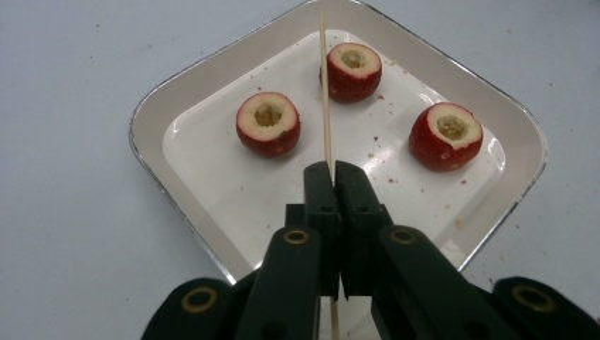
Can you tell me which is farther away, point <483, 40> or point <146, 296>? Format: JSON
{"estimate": "point <483, 40>"}
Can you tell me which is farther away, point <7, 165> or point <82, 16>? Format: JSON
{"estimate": "point <82, 16>"}
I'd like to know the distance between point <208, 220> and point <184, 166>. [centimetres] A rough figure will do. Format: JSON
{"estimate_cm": 3}
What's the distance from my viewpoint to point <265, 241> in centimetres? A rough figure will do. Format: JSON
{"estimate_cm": 13}
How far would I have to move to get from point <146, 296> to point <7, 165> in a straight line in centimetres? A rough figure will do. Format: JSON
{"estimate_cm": 10}
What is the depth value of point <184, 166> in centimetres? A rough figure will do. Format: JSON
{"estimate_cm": 15}
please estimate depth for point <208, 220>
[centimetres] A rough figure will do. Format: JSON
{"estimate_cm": 13}
